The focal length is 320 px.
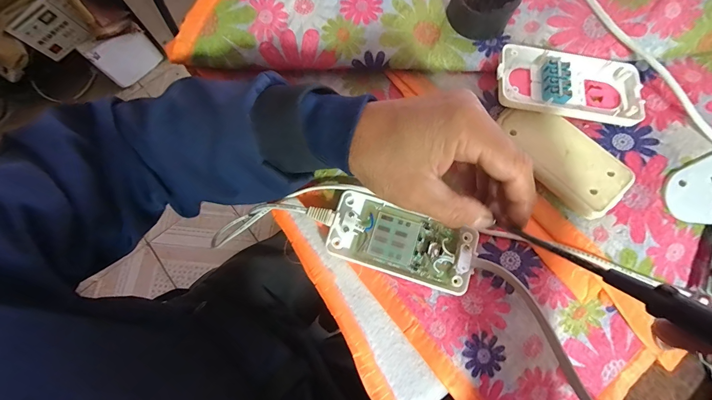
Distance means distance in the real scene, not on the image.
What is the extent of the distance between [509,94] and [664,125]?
13.9 cm

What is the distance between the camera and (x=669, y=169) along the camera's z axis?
0.884 feet

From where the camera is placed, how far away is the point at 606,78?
0.30 metres

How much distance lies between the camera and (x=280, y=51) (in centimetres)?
30.1

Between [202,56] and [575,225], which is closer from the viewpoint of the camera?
[575,225]

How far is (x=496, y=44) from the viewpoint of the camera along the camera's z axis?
30.7 centimetres

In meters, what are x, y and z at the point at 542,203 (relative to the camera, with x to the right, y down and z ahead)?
(0.162, 0.003, 0.280)

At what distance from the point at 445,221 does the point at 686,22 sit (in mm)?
288

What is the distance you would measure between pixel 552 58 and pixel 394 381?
0.31 m

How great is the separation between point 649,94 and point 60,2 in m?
1.50

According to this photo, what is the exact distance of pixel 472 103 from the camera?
0.18 m

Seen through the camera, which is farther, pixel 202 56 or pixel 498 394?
pixel 202 56

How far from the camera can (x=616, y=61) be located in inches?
11.48

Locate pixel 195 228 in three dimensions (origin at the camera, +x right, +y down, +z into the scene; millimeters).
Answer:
(-575, 104, 1154)

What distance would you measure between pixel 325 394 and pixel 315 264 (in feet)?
1.01

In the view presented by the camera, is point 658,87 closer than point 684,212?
No

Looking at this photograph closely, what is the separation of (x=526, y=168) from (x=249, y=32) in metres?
0.26

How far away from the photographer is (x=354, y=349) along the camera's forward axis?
0.854 ft

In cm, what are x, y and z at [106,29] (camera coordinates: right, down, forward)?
(-85.2, -58.3, 109.7)

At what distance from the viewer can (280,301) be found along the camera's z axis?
22.72 inches

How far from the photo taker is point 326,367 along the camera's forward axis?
522 mm
